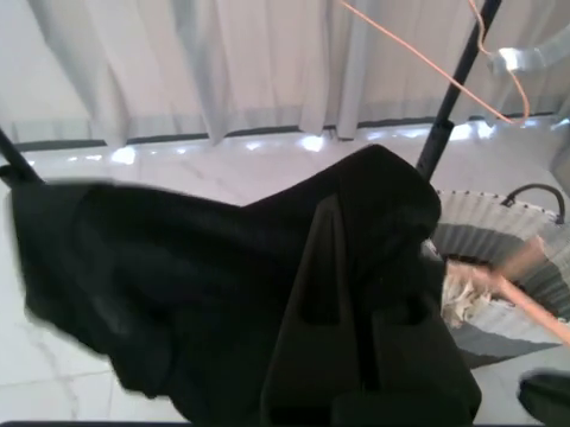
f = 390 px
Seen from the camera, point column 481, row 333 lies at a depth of 869 millimeters.
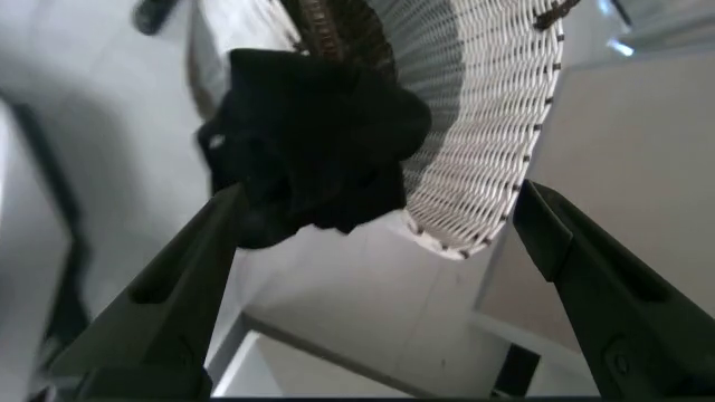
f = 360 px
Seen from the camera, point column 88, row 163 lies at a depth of 569 millimeters.
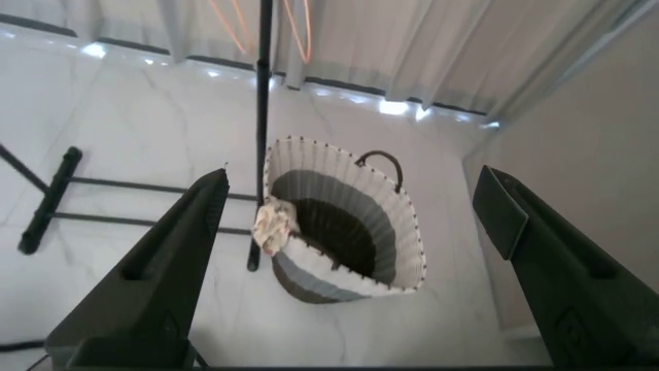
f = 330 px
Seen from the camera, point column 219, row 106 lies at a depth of 1498 millimeters.
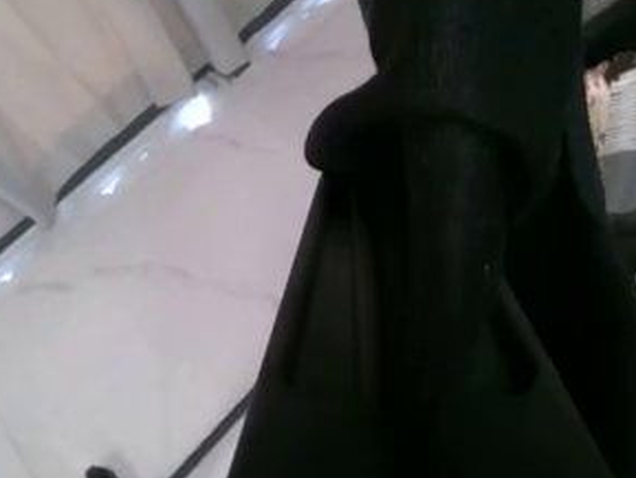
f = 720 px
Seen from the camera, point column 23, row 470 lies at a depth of 1301 millimeters.
